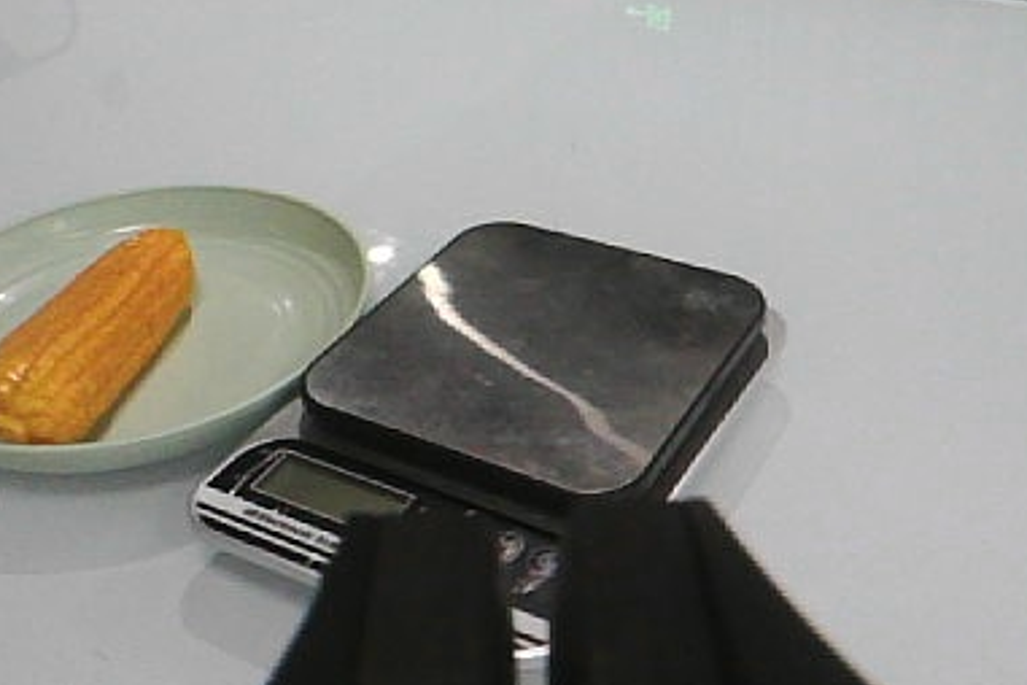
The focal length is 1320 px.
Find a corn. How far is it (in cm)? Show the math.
Location: (55, 378)
Edge pixels: (49, 300), (131, 382)
Size in the image = √((131 − 49)² + (382 − 300)²) = 116 px
True size ≈ 4.5 cm
Distance from the camera = focal length × true size / size in the image = 1320 × 4.5 / 116 = 51.2 cm
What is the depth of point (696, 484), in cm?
47.2
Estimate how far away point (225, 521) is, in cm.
43.6
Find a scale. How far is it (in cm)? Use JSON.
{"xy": [545, 373], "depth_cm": 46.9}
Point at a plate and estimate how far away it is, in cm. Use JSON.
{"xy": [281, 273], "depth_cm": 59.6}
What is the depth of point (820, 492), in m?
0.465
